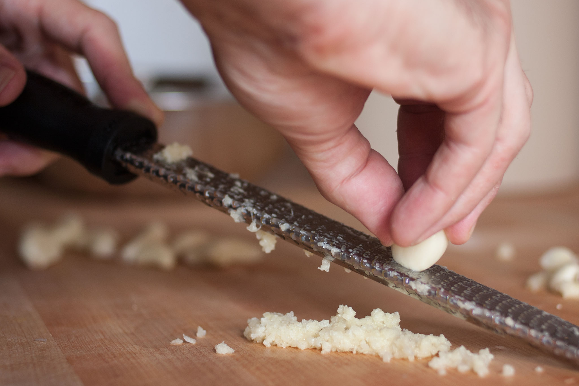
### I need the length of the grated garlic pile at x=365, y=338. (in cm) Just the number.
8.1

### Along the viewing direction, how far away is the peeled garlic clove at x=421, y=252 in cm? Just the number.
24.6

